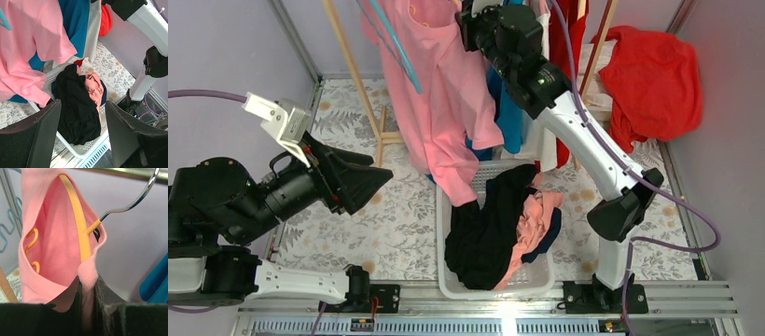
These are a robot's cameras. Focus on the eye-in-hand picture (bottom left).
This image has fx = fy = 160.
[INFO] point (84, 287) z-depth: 11.4 cm
[INFO] the metal rail at (120, 170) distance from point (34, 249): 14.9 cm
[INFO] distance point (162, 251) to point (103, 287): 42.0 cm
[INFO] distance point (13, 245) to point (46, 231): 62.9 cm
